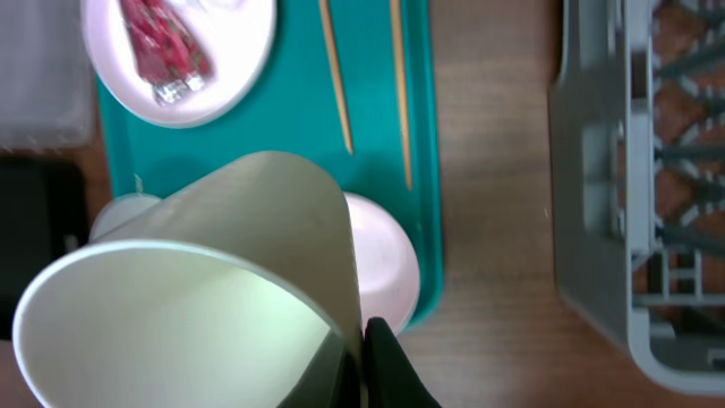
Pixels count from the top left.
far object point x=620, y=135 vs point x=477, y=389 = Point x=477, y=389
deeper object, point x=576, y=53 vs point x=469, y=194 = Point x=469, y=194
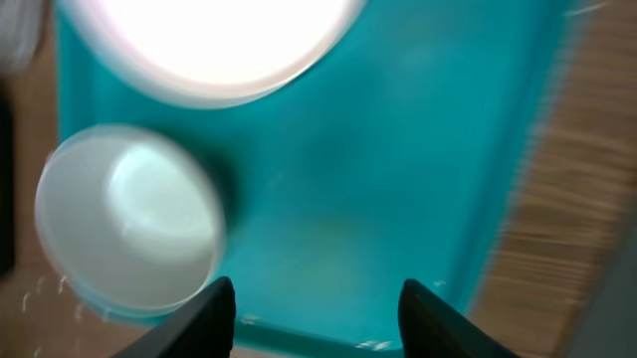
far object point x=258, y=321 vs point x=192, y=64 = Point x=258, y=321
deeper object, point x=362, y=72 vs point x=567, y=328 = Point x=567, y=328
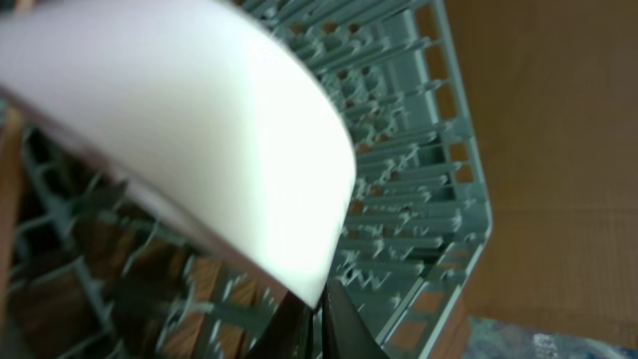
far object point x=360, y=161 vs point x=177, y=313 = Point x=360, y=161
